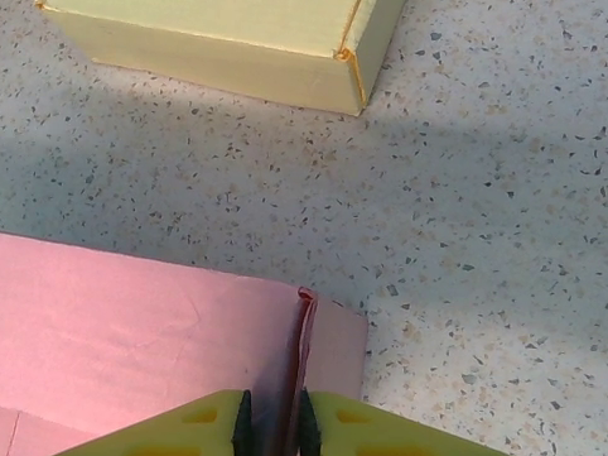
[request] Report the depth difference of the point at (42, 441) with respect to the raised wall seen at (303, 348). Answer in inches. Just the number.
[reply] 4.5
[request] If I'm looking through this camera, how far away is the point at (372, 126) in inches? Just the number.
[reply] 8.1
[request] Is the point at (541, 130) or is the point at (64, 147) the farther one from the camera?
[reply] point at (64, 147)
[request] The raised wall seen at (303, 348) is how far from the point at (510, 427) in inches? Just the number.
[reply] 4.4
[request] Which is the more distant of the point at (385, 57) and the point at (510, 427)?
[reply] point at (385, 57)
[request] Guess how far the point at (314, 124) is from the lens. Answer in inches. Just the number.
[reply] 8.3
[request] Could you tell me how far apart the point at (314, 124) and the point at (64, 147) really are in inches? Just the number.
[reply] 5.2
